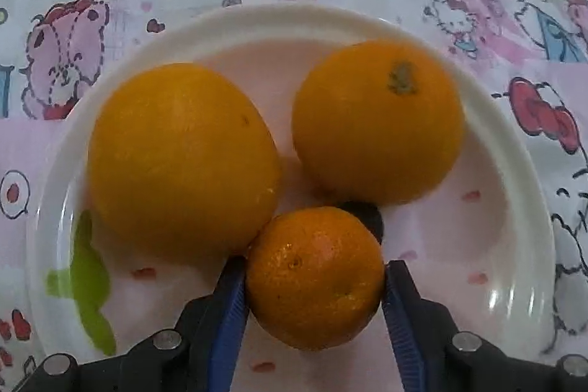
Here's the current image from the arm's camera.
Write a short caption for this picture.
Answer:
Gripper around a small citrus fruit on a plate
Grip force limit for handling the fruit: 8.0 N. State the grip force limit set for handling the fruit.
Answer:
8.0 N
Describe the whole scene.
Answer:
Three orange citrus fruits sit on a pale round plate, with the smallest one between two dark gripper fingers. The plate has a green shape and small red marks on it. Underneath is a pink and white cloth printed with cartoon characters and red bows.
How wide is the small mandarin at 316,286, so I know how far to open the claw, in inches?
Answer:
1.6in
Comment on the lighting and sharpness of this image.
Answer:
Dim lighting, slightly soft and grainy
